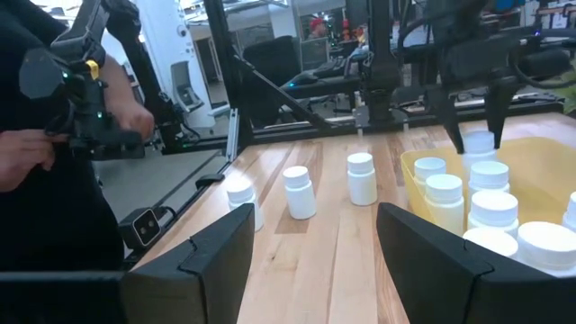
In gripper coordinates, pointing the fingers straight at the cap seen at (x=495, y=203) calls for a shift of 18cm to the right and 7cm down.
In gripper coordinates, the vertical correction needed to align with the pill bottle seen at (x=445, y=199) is 9cm down.
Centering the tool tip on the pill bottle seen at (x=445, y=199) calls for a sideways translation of 16cm to the right.
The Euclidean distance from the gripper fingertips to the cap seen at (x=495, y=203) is 24cm.
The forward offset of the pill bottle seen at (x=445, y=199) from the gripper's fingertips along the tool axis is 18cm.
